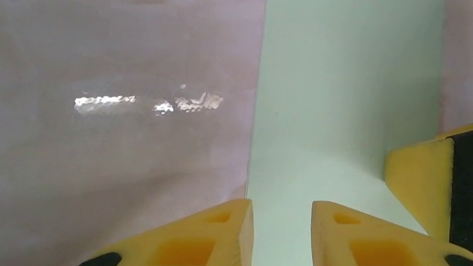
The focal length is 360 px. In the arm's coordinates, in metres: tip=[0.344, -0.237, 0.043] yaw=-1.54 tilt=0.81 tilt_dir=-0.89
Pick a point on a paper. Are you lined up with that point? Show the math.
Paper: at (350, 78)
Going straight down, the gripper lands at: (227, 192)
Offset right in the picture ≈ 0.056 m
Offset up in the picture ≈ 0.037 m
Picture right, in the arm's axes = (cos(yaw), sin(yaw)) = (cos(-1.54), sin(-1.54)) = (0.031, -1.000)
Picture up, in the arm's axes = (-sin(yaw), cos(yaw)) = (1.000, 0.031)
Move = offset right × picture right + offset up × picture up = 0.056 × (0.031, -1.000) + 0.037 × (1.000, 0.031) = (0.039, -0.055) m
Goal = tip + move = (0.344, -0.237) + (0.039, -0.055) = (0.383, -0.292) m
Distance to move = √(0.039² + (-0.055)²) = 0.067 m
Lined up (within 0.02 m)? 0.067 ≥ 0.02, so no
